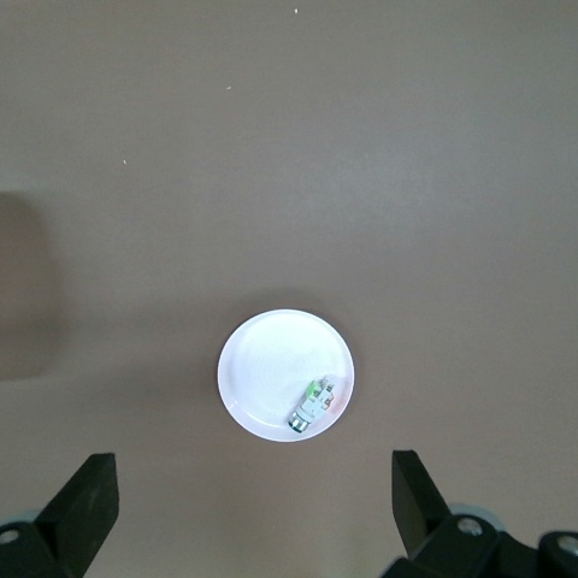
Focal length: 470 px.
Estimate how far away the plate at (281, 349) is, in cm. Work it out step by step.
Physical span ≈ 18.3 cm
Edges: (218, 375), (353, 375)
Span in pixels = 353 − 218 = 135 px
Distance = focal length × physical span ÷ span in pixels = 470 × 18.3 ÷ 135 = 63.7 cm
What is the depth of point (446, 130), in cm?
60.5
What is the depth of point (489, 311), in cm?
63.3
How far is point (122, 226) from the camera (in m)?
0.624
